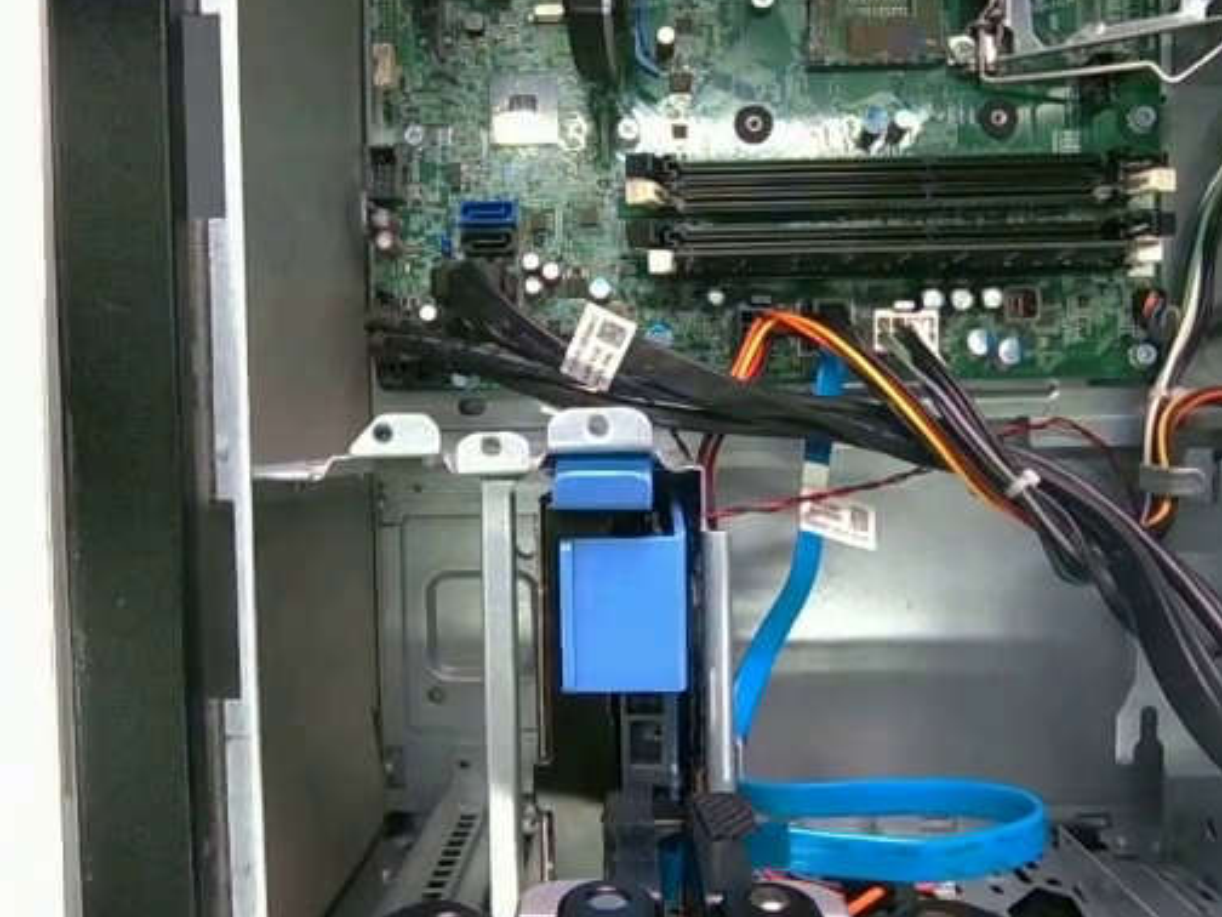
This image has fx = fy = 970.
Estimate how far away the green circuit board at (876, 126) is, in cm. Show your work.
True size ~ 24.6 cm
Edges: (369, 126), (1162, 126)
Size in the image = 1162 - 369 = 793 px
Distance = focal length * true size / size in the image = 970 * 24.6 / 793 = 30.1 cm
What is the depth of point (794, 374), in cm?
28.5
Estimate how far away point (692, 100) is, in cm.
29.8
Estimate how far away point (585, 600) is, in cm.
16.2
